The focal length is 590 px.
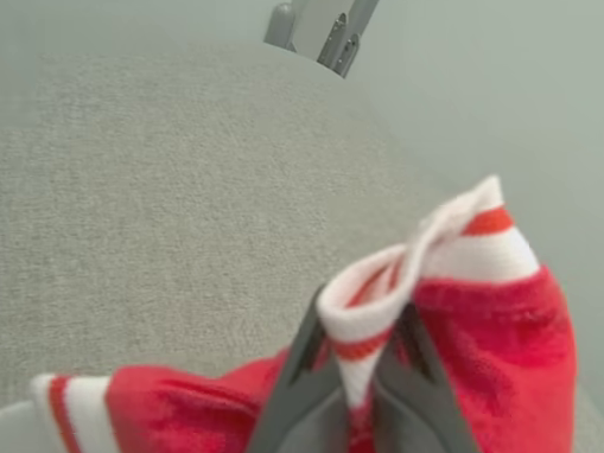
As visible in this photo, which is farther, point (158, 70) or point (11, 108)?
point (158, 70)

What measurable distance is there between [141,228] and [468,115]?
63.0 centimetres

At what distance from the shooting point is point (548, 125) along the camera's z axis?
715 millimetres

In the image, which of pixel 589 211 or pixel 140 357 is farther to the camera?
pixel 589 211

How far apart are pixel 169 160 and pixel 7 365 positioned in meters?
0.165

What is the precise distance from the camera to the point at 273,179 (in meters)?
0.391

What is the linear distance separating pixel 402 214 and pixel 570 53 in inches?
16.28

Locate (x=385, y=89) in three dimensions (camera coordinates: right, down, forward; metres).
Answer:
(0.143, -0.233, 1.000)

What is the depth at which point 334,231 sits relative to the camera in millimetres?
374

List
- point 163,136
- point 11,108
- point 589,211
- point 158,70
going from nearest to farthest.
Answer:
point 11,108
point 163,136
point 158,70
point 589,211

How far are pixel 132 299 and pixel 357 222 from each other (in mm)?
170

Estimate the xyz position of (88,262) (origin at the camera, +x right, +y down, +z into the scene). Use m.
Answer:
(-0.101, 0.017, 0.283)

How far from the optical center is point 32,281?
0.869 ft

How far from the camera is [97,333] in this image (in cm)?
25.6

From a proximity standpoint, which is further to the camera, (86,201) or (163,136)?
(163,136)

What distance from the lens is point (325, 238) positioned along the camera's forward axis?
1.204 ft

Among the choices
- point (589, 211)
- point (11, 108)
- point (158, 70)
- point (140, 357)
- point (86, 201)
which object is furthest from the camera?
point (589, 211)

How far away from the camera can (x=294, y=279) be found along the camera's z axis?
0.326 meters

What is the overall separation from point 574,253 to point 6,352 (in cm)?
61.9

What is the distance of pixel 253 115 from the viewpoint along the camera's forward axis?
0.448 metres

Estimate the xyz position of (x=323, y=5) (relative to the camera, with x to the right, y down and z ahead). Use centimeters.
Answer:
(4.0, -39.4, 105.7)

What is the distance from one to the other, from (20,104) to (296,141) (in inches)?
7.30

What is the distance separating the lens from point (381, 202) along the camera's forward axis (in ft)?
1.414
